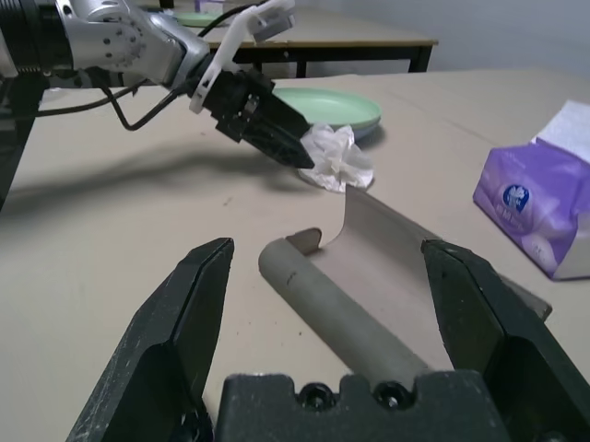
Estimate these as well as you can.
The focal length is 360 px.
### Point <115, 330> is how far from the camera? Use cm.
22.3 cm

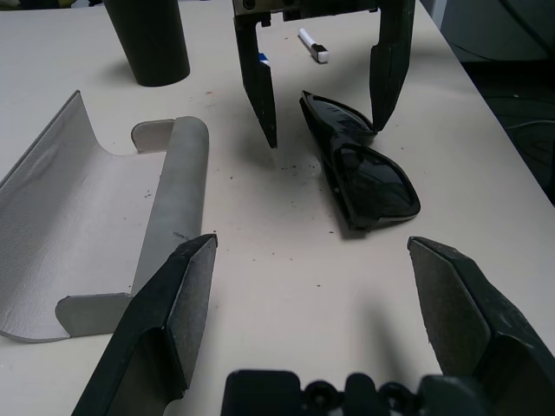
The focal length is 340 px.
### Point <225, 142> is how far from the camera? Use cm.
27.1 cm

